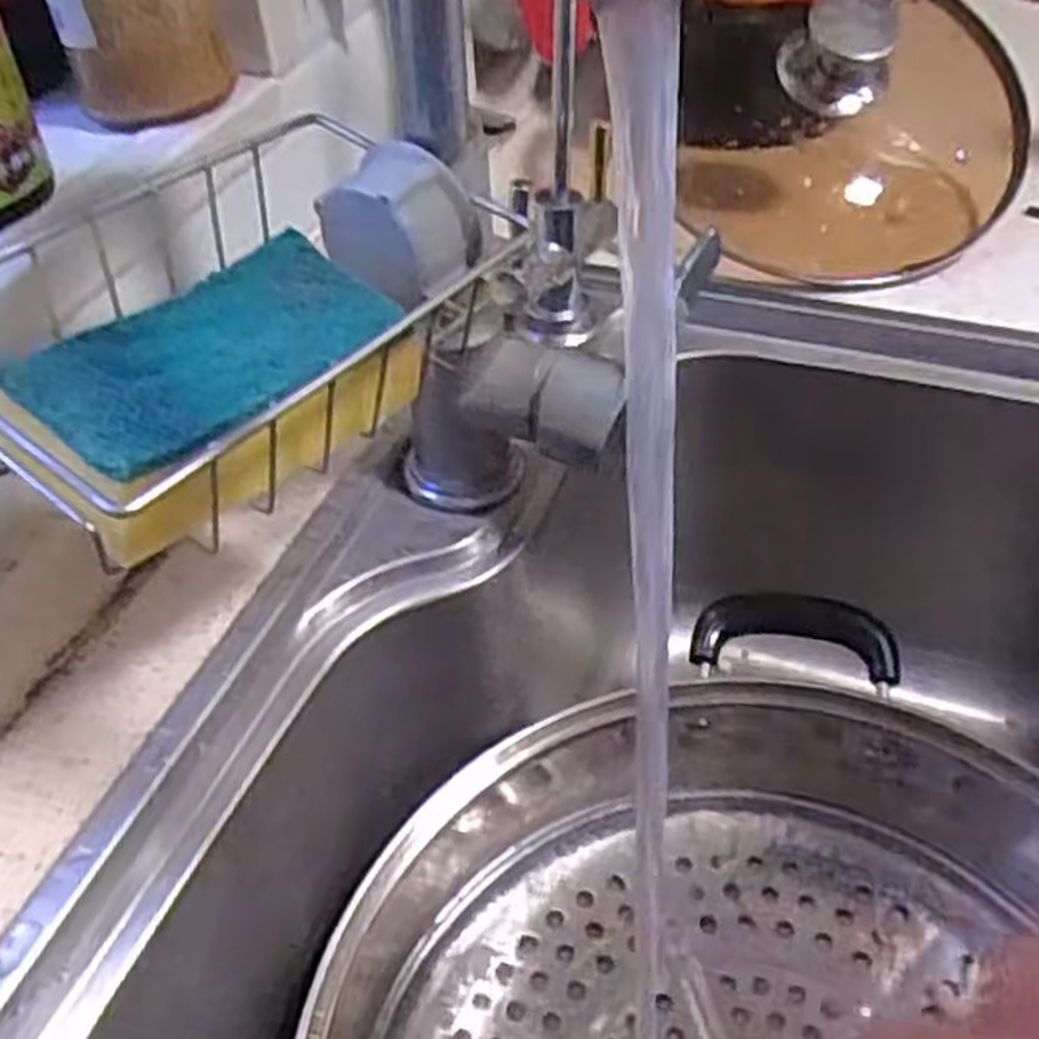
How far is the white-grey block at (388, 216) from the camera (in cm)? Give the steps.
Edges: (359, 164), (462, 274)
True span: about 5.0 cm
Span in the image = sqrt((462 - 359)^2 + (274 - 164)^2) = 151 px
Focal length: about 1090 px
Distance = focal length * true span / span in the image = 1090 * 5.0 / 151 = 36.1 cm
